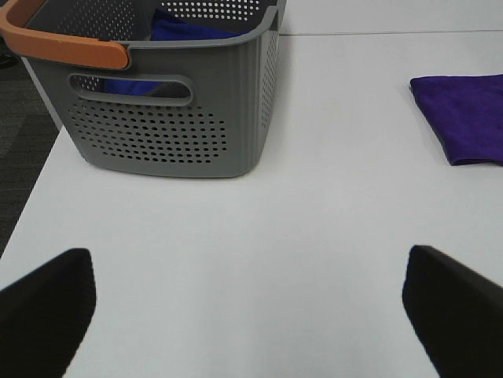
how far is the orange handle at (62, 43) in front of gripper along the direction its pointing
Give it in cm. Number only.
24.0
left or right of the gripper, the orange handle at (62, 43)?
left
